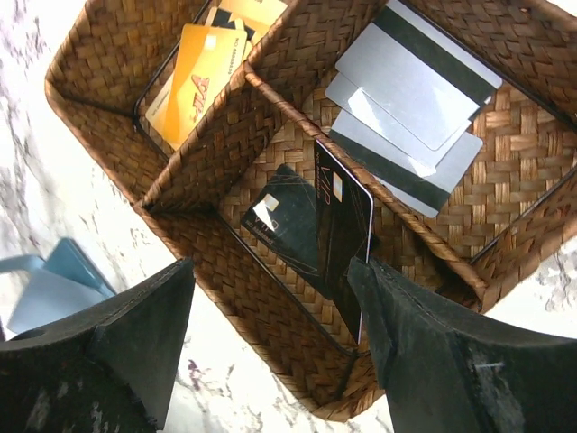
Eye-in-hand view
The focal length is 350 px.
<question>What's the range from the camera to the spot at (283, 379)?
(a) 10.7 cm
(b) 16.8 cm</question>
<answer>b</answer>
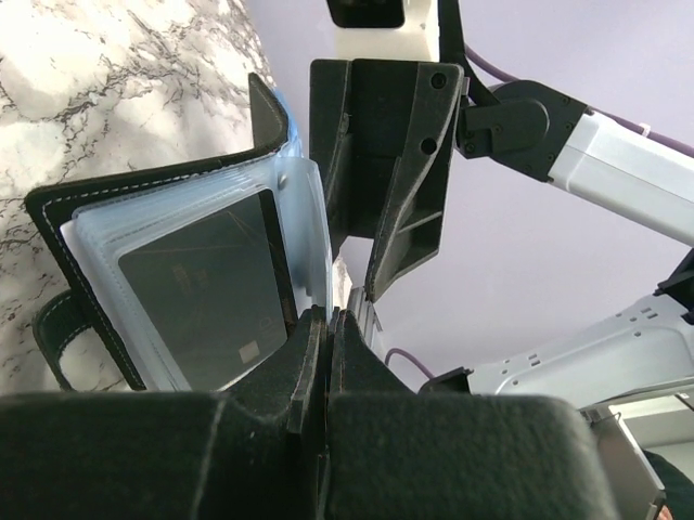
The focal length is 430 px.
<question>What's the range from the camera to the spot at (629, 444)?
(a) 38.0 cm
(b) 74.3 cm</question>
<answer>b</answer>
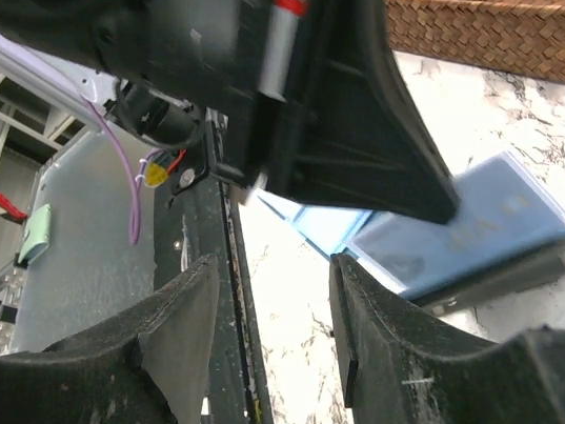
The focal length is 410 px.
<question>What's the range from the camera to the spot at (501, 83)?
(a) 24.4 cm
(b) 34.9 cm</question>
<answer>b</answer>
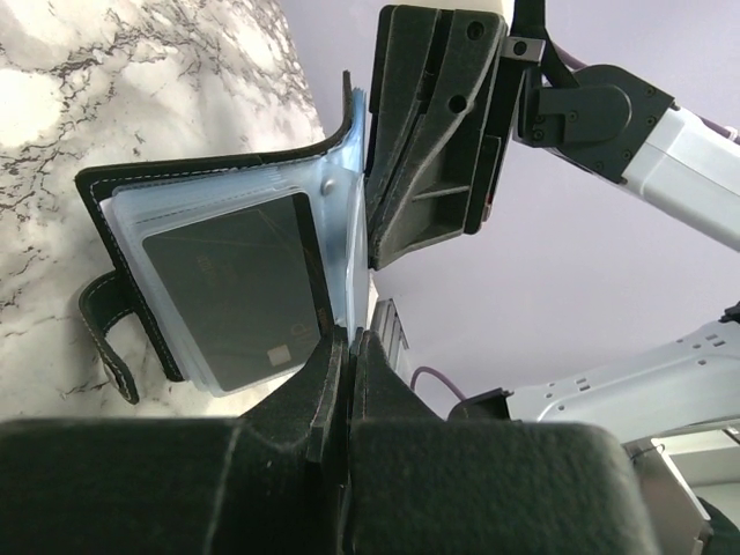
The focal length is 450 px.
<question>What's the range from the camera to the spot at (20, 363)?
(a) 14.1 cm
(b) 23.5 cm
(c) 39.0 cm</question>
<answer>a</answer>
